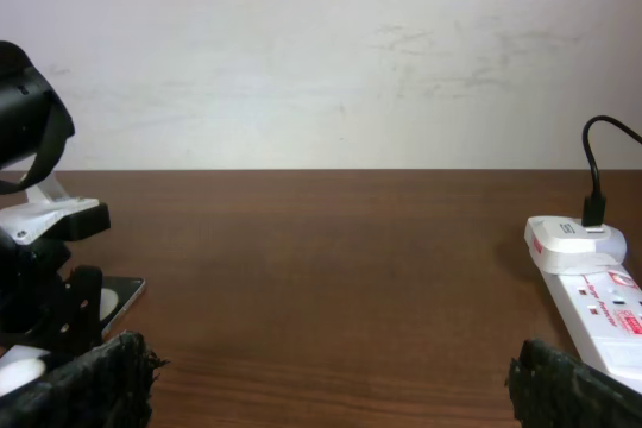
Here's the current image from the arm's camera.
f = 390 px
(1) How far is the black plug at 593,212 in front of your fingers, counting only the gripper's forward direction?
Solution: 23.3 cm
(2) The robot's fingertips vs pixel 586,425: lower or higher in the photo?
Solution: higher
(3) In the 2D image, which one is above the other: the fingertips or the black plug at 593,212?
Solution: the black plug at 593,212
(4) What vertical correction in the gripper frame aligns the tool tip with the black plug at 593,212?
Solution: down 6.7 cm
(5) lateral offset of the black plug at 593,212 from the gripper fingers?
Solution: right 22.3 cm
